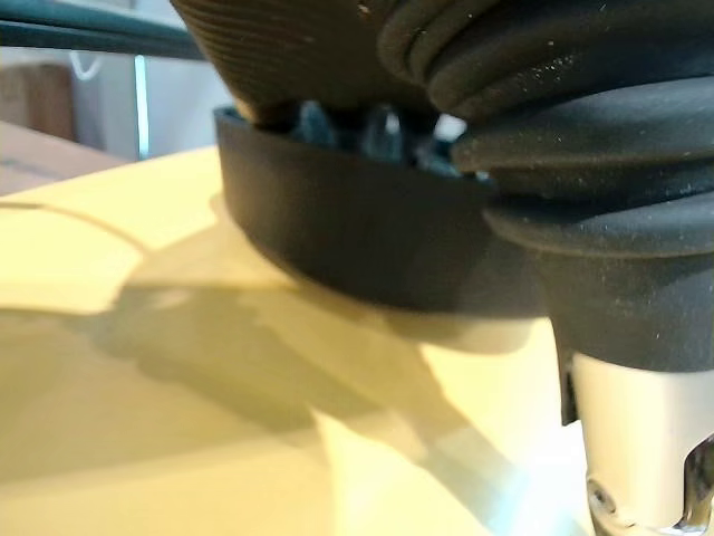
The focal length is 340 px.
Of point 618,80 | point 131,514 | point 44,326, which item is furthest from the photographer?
point 44,326

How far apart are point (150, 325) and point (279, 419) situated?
0.170ft

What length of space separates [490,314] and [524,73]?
0.297ft

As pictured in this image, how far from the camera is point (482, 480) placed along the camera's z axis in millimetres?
78

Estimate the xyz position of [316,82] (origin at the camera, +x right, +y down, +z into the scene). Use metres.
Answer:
(-0.014, -0.050, 0.088)

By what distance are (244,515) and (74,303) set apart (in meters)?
0.088

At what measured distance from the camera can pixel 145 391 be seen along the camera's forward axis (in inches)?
3.34

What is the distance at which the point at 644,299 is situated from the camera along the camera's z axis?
4.8cm

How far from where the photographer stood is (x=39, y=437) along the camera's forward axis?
0.238ft

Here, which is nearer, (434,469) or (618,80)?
(618,80)

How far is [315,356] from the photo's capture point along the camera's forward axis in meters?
0.102

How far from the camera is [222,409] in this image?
0.276 ft

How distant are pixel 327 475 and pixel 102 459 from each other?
0.159 feet

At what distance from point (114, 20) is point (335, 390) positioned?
12.8 centimetres

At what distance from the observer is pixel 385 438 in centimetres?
8.5

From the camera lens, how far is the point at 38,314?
3.96 inches

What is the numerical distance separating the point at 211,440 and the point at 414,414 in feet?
0.166

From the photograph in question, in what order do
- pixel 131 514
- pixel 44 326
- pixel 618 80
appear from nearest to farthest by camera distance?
pixel 618 80, pixel 131 514, pixel 44 326

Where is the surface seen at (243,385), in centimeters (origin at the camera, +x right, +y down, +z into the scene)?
(-3.4, 2.9, 9.0)

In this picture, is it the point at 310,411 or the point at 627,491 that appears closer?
the point at 627,491

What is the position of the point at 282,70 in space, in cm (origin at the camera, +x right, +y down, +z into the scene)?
(-2.2, -5.1, 8.4)

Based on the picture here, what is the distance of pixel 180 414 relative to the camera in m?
0.081
